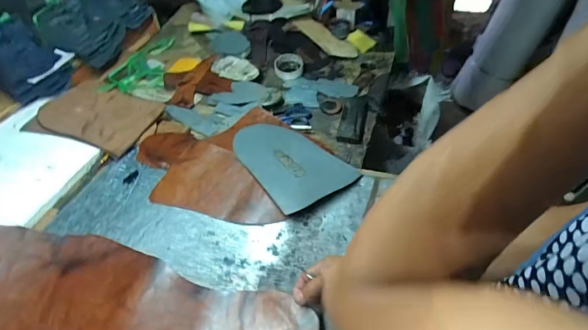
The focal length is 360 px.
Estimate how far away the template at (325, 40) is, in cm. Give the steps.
Edges: (295, 19), (352, 57)
True span ≈ 21.7 cm
Span in pixels = √((352 - 295)² + (57 - 19)²) = 69 px
Depth = focal length × true span / span in pixels = 360 × 21.7 / 69 = 113.2 cm
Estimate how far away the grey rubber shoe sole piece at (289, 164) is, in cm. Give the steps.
Edges: (253, 124), (317, 201)
True span ≈ 20.9 cm
Span in pixels = √((317 - 253)² + (201 - 124)²) = 100 px
Depth = focal length × true span / span in pixels = 360 × 20.9 / 100 = 75.2 cm
